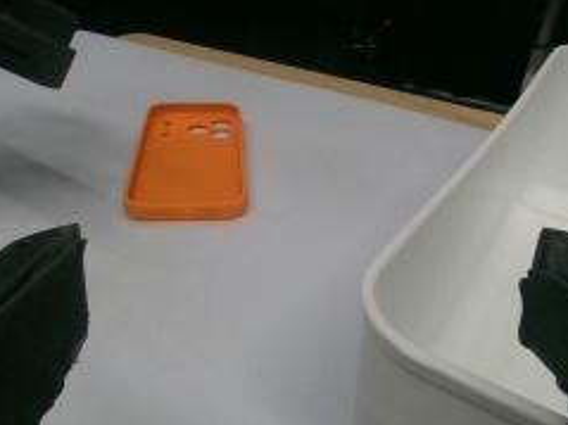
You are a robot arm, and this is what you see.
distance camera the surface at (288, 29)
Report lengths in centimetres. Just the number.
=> 160.6
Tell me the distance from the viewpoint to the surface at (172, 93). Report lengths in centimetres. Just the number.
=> 48.3
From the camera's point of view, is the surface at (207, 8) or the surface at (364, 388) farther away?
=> surface at (207, 8)
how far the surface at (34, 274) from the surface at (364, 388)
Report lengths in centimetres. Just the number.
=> 8.0
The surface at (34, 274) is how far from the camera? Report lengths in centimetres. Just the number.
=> 7.3
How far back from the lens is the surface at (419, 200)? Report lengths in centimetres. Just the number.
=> 33.6
